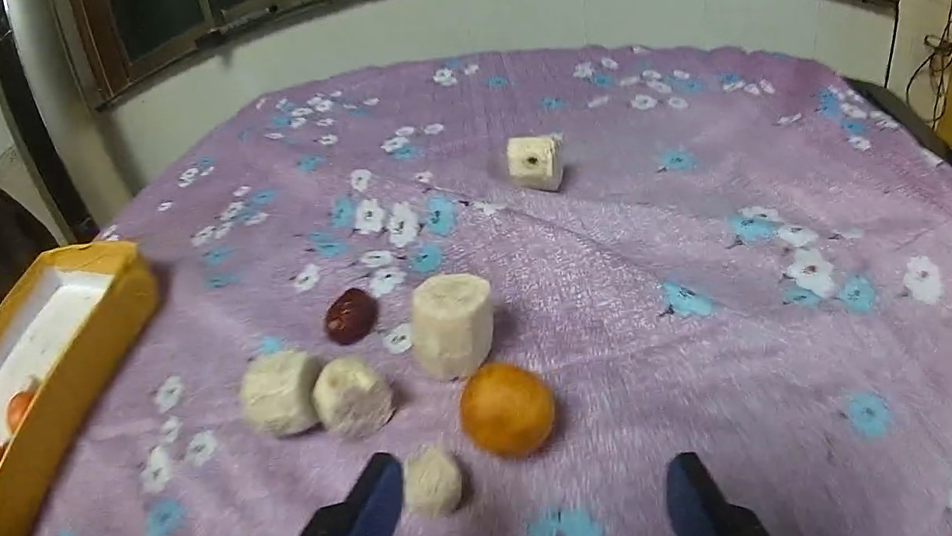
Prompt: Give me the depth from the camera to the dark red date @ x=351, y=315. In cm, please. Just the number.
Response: 20.1

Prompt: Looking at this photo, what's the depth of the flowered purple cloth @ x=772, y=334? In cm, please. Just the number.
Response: 18.0

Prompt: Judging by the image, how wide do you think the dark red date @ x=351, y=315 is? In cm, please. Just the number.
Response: 2.8

